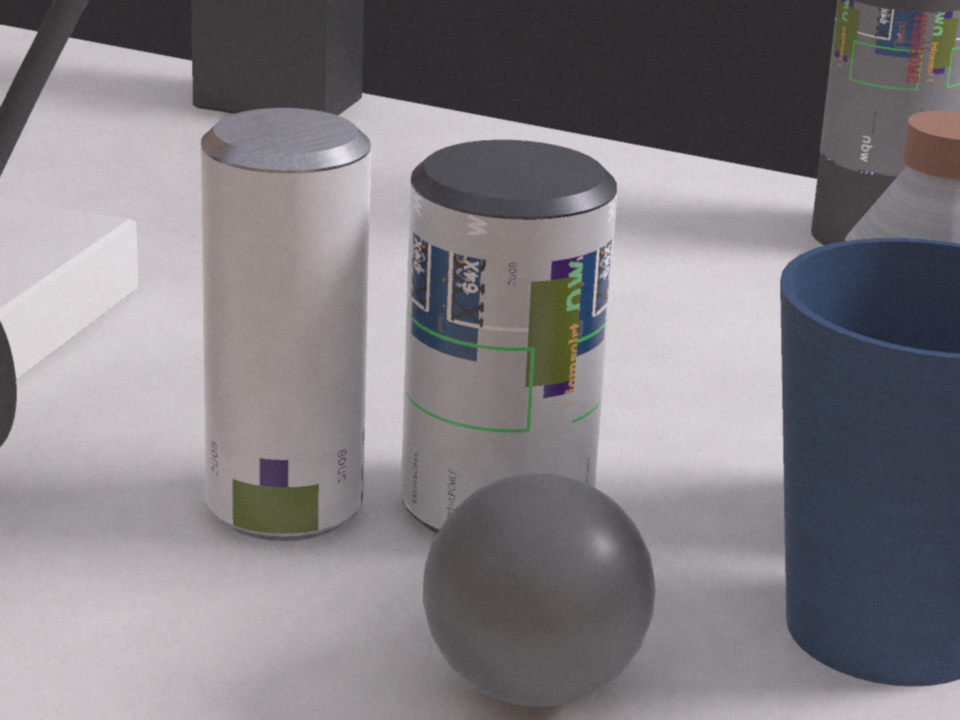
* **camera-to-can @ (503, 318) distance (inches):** 25.2
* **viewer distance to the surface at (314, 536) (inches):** 26.7
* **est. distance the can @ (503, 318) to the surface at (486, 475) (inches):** 2.2
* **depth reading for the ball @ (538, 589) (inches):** 22.0
